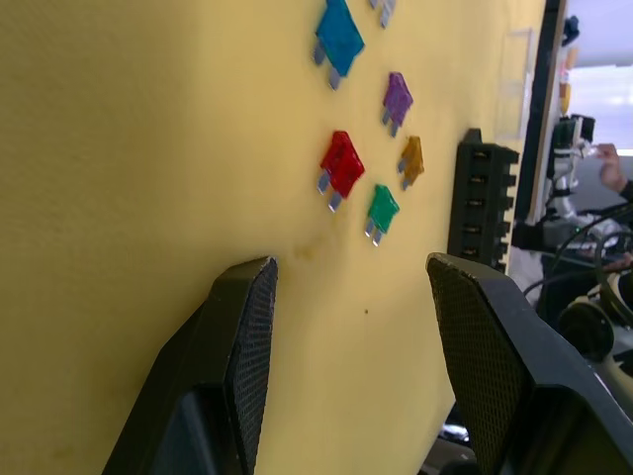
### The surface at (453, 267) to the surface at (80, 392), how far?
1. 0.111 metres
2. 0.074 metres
2

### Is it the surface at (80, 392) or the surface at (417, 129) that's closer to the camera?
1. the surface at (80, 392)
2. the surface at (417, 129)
1

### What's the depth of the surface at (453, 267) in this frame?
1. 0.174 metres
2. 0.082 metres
2

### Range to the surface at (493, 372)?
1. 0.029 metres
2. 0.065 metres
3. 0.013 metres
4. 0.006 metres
2

